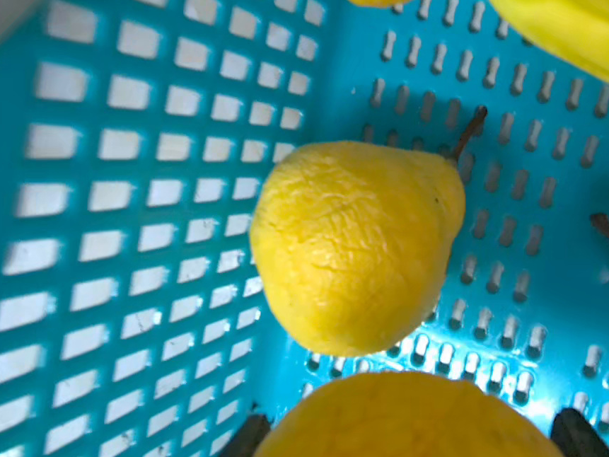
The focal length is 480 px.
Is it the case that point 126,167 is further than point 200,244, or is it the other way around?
point 200,244

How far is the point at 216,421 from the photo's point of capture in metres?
0.175

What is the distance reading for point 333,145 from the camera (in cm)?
13.2

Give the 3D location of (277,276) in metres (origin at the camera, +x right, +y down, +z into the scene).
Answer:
(-0.005, 0.010, 0.125)

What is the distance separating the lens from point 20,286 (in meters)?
0.107

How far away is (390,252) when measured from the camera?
0.378 ft

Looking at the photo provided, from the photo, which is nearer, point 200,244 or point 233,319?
point 200,244

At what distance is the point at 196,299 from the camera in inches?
5.82

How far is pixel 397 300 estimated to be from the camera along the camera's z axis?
0.389 feet

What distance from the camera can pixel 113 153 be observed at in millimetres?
111

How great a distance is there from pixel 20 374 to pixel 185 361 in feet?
0.149

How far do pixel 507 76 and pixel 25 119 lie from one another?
0.123 meters

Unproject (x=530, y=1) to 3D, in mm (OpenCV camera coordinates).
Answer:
(50, -48, 94)

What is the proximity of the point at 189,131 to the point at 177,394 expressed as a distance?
2.87 inches

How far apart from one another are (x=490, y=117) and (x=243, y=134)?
0.076 meters

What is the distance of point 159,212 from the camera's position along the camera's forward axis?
0.416 feet

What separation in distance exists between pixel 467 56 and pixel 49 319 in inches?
5.02

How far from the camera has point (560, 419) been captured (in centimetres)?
8.6

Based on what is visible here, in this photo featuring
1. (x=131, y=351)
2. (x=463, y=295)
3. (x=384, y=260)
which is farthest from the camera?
(x=463, y=295)

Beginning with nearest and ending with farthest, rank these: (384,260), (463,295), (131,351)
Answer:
(384,260) → (131,351) → (463,295)

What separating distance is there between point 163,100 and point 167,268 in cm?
4.1

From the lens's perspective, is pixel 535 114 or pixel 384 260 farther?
pixel 535 114

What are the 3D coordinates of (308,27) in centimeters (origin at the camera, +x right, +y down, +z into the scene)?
(0.2, -5.8, 14.3)
